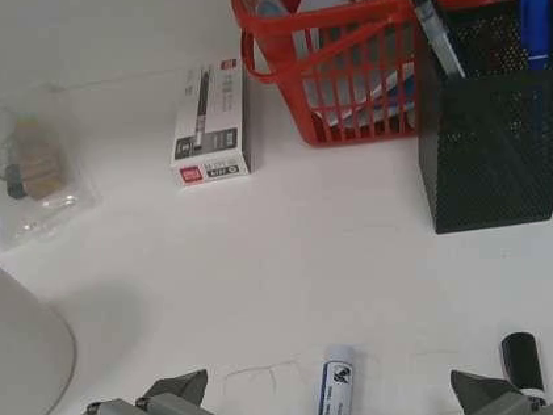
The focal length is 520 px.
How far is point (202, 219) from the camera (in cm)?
37.4
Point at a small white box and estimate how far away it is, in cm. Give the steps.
Position in the image: (214, 124)
Edges: (175, 124), (245, 120)
Size in the image = sqrt((245 - 175)^2 + (124 - 120)^2) = 70 px
Actual size ≈ 5.9 cm
Distance from the camera = focal length * actual size / size in the image = 520 * 5.9 / 70 = 43.8 cm
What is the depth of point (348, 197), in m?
0.36
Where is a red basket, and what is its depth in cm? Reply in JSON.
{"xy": [325, 63], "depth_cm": 32.9}
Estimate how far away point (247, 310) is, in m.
0.32
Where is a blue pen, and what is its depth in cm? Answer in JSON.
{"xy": [535, 20], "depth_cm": 27.3}
